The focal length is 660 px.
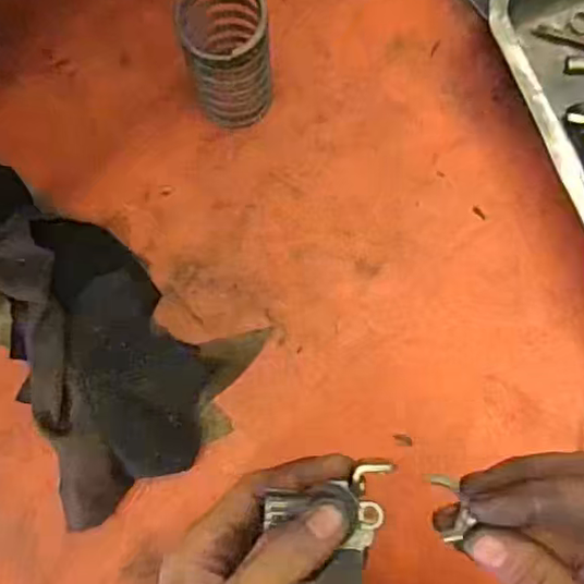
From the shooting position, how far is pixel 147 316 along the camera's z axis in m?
0.48

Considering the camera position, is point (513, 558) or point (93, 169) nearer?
point (513, 558)

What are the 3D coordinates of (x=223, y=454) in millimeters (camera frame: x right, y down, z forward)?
(-49, 117, 473)

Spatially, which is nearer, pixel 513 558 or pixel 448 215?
pixel 513 558

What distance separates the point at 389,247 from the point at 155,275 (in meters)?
0.17

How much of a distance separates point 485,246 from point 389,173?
3.56 inches

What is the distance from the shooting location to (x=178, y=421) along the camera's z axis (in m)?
0.47

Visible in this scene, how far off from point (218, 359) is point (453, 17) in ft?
1.05

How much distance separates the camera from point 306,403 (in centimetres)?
47.8

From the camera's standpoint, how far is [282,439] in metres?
0.47

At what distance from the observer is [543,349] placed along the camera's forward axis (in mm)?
477

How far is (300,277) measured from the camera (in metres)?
0.49

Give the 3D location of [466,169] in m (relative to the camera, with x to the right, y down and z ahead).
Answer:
(0.133, -0.094, 0.503)

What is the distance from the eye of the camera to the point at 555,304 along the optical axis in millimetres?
481

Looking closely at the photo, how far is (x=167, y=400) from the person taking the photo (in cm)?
47.3

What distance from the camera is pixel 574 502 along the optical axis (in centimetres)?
22.6

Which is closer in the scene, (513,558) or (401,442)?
(513,558)

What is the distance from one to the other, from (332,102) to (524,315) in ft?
0.70

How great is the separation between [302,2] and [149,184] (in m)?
0.18

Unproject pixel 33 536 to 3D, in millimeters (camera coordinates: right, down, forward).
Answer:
(-181, 171, 461)

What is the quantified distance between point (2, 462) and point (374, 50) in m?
0.41
